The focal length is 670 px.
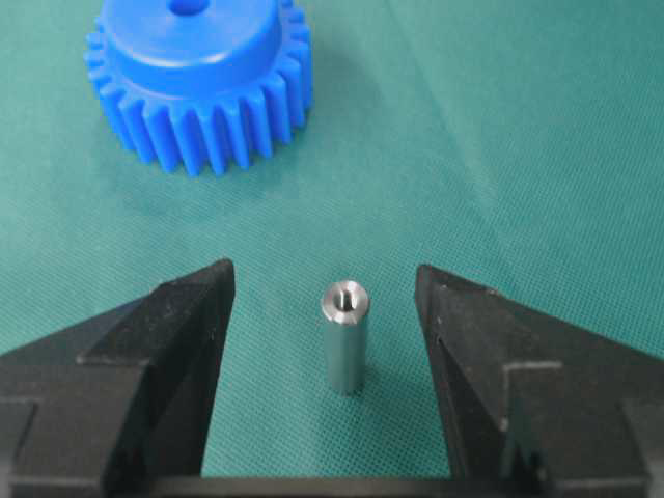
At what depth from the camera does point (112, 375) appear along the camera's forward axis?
3.60 inches

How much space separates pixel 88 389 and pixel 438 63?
21.7 centimetres

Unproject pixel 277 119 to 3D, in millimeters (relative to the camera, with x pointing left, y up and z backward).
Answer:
(18, 49, -237)

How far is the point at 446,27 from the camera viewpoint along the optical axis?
279 mm

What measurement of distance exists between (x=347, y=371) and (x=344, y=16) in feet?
0.548

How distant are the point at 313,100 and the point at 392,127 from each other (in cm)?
3.3

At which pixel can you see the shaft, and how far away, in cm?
(343, 337), 16.6 cm

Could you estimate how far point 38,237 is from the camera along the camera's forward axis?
231mm

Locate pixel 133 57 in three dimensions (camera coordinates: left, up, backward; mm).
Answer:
(62, 64, -214)

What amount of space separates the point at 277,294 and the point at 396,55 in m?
0.116

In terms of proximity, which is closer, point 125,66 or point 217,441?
point 217,441

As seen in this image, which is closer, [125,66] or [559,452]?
[559,452]

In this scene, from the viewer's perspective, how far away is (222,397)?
0.654 feet

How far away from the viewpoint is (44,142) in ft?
0.828

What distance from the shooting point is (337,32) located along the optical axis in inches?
10.99

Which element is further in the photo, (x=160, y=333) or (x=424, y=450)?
(x=424, y=450)

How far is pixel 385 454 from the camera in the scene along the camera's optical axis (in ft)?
0.619

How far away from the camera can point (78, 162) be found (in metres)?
0.247
